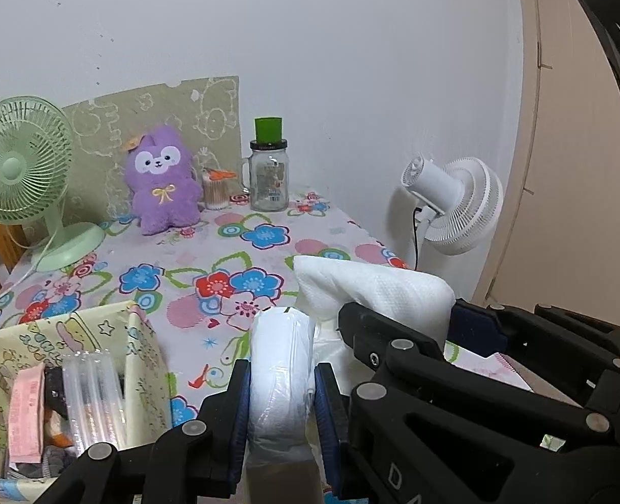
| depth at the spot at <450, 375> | 6.8 centimeters |
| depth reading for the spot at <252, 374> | 10.8 centimeters |
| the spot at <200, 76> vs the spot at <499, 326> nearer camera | the spot at <499, 326> |
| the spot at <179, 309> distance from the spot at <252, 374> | 29.6 centimeters |
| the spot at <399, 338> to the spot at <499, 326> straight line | 4.5 centimeters |
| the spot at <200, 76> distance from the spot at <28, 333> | 60.4 centimeters |
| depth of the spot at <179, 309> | 36.5 centimeters |
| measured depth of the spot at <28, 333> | 18.3 centimeters |
